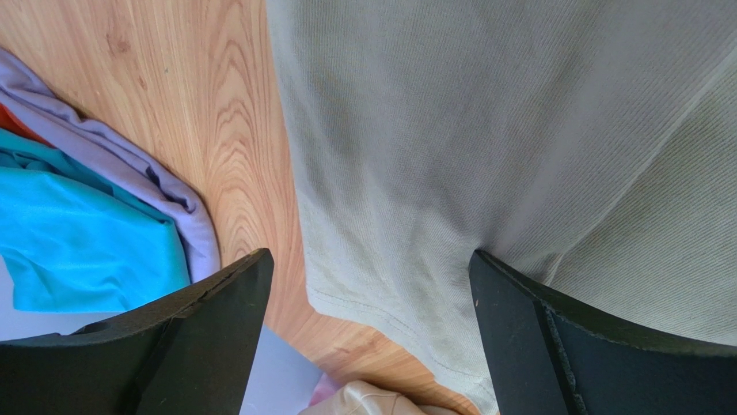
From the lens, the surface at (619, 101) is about 0.085 metres away.
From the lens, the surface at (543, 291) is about 0.097 metres away.
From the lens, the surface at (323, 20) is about 0.113 metres away.
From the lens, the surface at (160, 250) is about 0.275 metres away.
